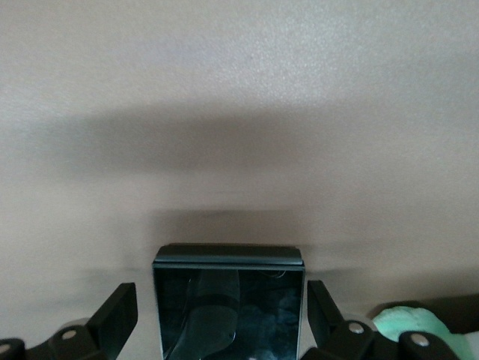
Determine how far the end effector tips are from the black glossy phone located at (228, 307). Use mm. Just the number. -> 18
